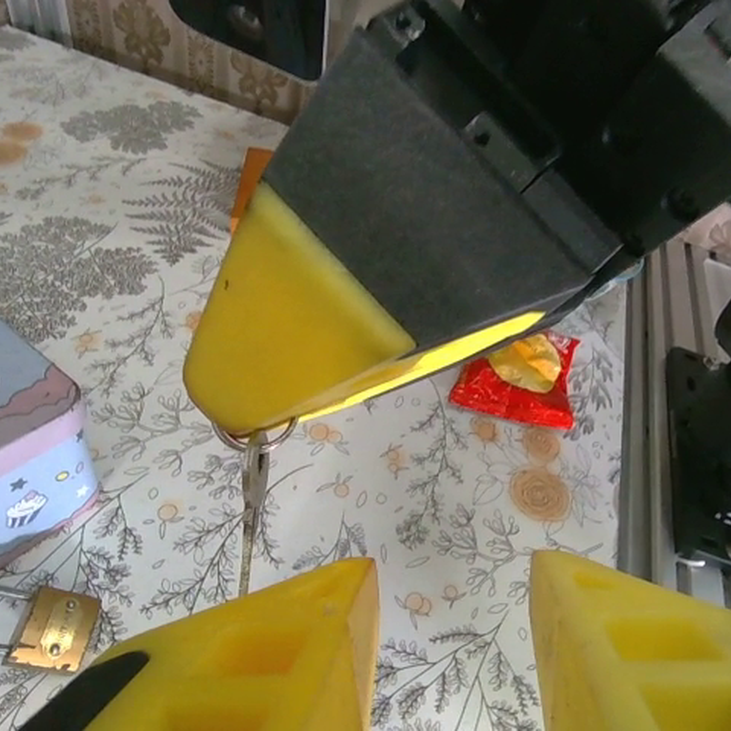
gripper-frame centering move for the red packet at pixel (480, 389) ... right: 2cm, then down: 12cm
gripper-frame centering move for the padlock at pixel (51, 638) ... left: 16cm, then down: 13cm
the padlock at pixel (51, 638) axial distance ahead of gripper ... 9cm
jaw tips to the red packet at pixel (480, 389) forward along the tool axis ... 29cm
